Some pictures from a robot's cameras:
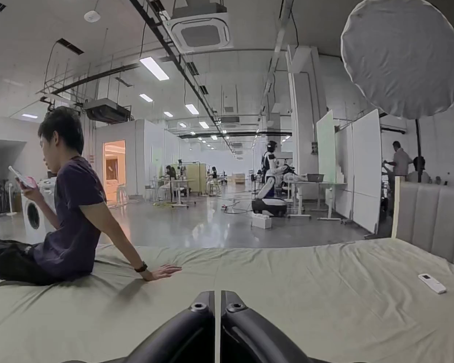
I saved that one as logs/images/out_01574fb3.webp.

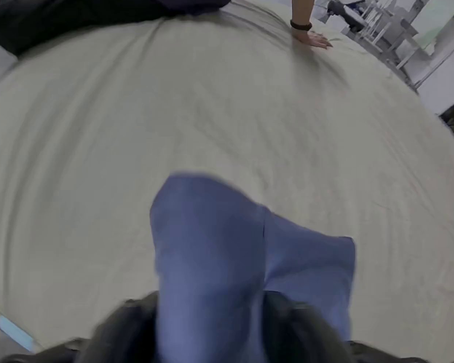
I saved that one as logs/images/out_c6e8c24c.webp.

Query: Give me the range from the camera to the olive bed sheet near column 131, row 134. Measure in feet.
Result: About 0.8 ft
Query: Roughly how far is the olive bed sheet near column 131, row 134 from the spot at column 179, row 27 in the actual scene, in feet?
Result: About 1.1 ft
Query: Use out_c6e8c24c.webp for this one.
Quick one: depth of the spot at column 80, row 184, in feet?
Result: About 0.7 ft
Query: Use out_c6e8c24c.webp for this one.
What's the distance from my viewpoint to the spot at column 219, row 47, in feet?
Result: About 1.3 ft
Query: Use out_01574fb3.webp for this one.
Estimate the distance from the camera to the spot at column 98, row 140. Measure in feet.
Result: About 22.9 ft
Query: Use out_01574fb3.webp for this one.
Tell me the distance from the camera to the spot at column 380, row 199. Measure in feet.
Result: About 7.6 ft
